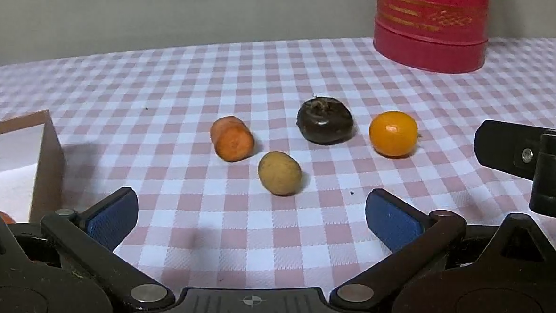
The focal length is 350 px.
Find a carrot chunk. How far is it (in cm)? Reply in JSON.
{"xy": [233, 138], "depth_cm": 24.5}
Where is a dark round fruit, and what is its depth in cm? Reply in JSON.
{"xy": [324, 120], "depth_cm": 25.4}
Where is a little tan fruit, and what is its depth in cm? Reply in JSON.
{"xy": [280, 173], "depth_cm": 20.7}
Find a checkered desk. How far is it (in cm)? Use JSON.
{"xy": [168, 92], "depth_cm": 35.6}
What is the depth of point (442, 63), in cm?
35.1
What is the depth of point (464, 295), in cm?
5.3
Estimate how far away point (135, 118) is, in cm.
31.4
